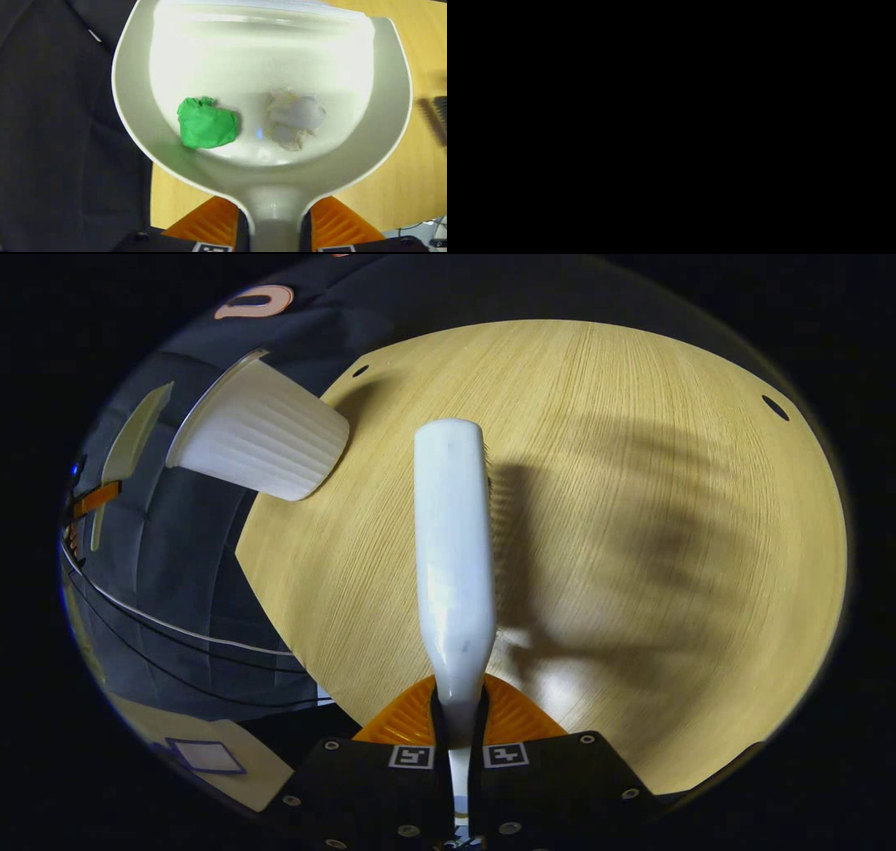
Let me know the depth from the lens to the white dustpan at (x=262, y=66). 152 millimetres
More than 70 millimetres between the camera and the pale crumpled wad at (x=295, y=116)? yes
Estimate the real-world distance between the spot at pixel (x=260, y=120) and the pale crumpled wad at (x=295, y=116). 24 millimetres
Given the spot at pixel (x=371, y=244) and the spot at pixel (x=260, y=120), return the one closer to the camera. the spot at pixel (x=371, y=244)
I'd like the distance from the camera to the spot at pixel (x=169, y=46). 164 millimetres
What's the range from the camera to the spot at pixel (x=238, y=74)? 155 millimetres
